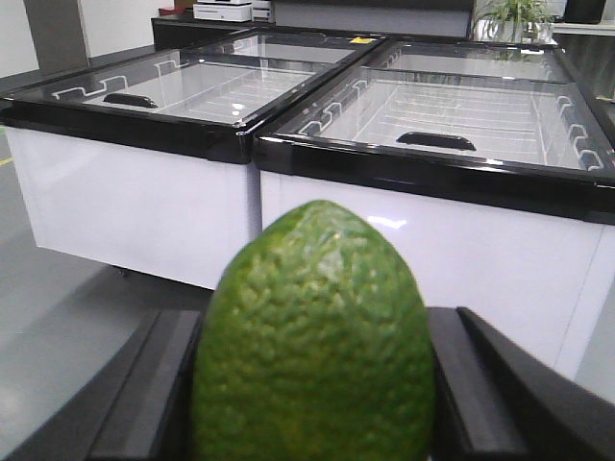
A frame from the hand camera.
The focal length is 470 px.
Quick one: depth of the spot at pixel (12, 248)?
A: 3.74 meters
B: 0.78 meters
C: 1.31 meters
D: 2.21 meters
=> D
Estimate the distance from the camera to the bumpy green fruit at (312, 340).
A: 0.05 meters
B: 0.09 meters
=> B
please estimate depth for the spot at pixel (406, 244)
A: 0.50 meters
B: 1.08 meters
=> B
How far back from the lens is the spot at pixel (392, 29)?
A: 2.05 meters
B: 3.09 meters
C: 4.64 meters
=> B
How far back from the lens is the spot at pixel (277, 237)?
A: 0.06 meters
B: 0.02 meters
C: 0.10 meters
D: 0.04 meters
=> C
Where along the depth axis is the spot at pixel (86, 244), counting from the camera?
A: 1.49 meters
B: 2.35 meters
C: 0.95 meters
D: 0.60 meters
=> A
Find the depth of the spot at pixel (598, 303).
A: 2.10 meters
B: 0.99 meters
=> B
What's the spatial distance between the spot at pixel (277, 237) and the spot at pixel (598, 303)?
A: 2.06 meters
B: 3.89 meters
C: 1.09 meters
=> C
